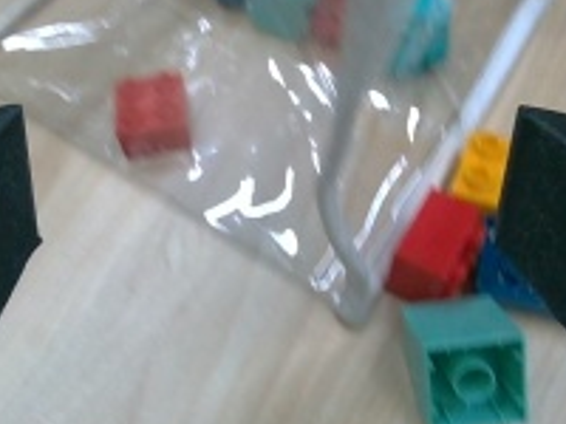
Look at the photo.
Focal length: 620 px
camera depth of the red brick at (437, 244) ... 215 mm
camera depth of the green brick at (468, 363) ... 203 mm
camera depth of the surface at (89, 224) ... 263 mm
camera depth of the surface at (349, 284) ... 227 mm
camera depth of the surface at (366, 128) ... 280 mm
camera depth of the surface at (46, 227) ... 263 mm
